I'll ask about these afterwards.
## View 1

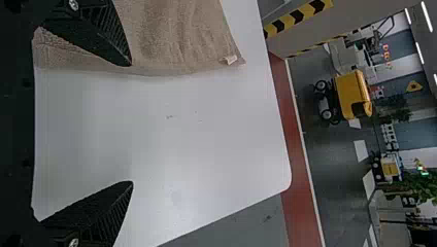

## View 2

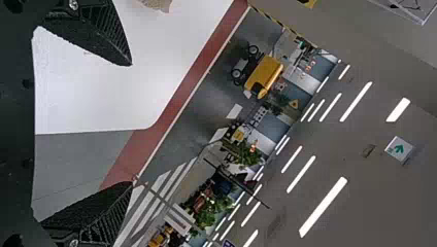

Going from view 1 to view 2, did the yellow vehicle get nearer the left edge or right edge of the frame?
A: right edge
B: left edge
B
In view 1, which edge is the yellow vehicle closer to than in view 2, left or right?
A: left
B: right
B
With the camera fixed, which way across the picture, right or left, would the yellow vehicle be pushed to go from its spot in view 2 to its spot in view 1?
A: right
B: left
A
